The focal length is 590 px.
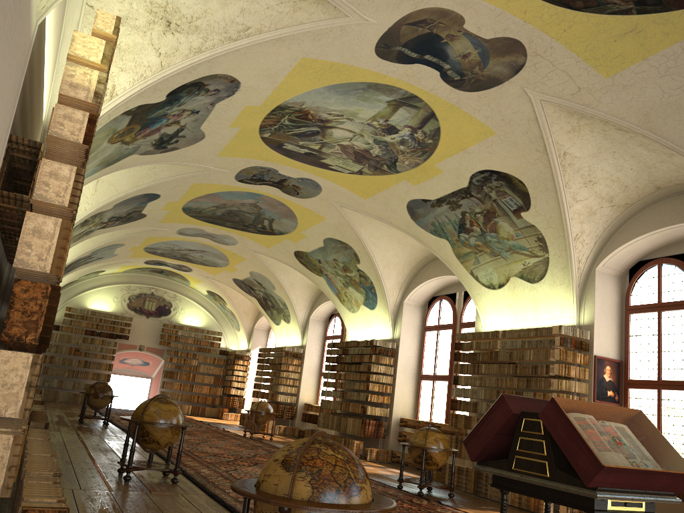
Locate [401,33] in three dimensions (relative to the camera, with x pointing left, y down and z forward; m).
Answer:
(-0.94, -3.71, 9.33)

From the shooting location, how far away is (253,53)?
941 cm

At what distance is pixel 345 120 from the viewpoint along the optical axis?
495 inches

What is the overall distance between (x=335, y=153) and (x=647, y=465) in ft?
34.5

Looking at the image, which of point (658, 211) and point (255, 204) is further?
point (255, 204)

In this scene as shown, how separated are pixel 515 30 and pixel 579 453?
6.52m

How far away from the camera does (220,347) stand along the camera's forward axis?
35.1m

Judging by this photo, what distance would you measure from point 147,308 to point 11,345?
29.0 metres

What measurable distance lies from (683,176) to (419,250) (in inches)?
342

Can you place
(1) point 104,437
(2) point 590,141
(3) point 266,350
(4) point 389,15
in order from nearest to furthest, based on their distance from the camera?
1. (4) point 389,15
2. (2) point 590,141
3. (1) point 104,437
4. (3) point 266,350

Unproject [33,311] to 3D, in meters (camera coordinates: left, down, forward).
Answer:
(2.42, 0.34, 4.64)

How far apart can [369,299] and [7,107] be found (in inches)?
685

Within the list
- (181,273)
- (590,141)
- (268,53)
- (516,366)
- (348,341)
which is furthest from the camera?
(181,273)

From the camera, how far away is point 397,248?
18889 mm

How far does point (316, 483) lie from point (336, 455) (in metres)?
0.28

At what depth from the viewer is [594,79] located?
958cm

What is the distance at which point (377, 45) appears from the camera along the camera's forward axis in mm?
9686

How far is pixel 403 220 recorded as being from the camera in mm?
16420

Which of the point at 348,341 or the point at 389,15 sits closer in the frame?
the point at 389,15

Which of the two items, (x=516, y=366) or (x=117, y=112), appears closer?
(x=117, y=112)

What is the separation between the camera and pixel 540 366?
42.1 feet

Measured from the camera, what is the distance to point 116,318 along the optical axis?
105 ft

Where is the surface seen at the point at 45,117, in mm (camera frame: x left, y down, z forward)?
(4292, -2175, 8561)
